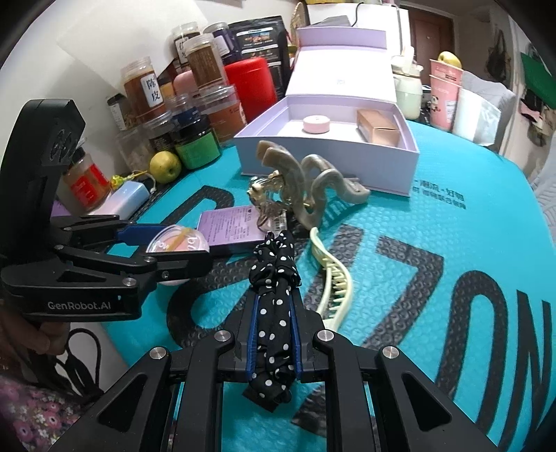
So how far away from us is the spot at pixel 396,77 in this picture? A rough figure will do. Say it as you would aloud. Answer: Thirty-one centimetres
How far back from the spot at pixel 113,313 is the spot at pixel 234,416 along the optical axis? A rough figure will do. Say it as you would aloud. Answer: Three centimetres
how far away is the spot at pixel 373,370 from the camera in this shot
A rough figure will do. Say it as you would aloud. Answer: Six centimetres
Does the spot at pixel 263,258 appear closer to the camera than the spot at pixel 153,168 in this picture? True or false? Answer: True
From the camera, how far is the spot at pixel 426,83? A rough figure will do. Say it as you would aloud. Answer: Sixty-one centimetres
